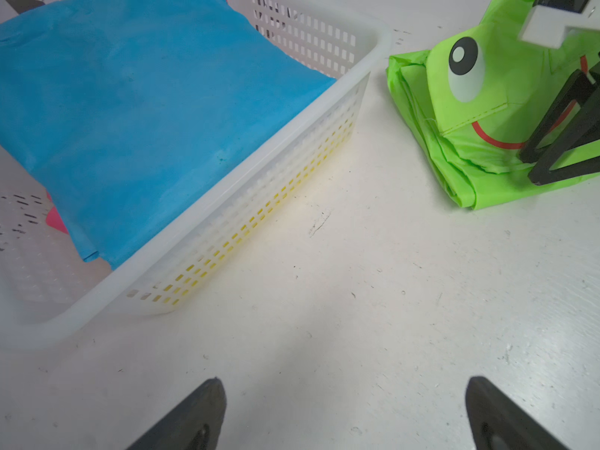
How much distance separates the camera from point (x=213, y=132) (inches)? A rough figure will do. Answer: 8
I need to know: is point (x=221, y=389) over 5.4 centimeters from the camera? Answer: Yes.
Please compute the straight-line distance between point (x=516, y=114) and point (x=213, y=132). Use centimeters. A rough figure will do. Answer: 29
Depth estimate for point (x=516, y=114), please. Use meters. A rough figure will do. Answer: 0.24
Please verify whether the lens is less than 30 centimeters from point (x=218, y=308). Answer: Yes.
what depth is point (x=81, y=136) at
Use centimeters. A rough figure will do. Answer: 20
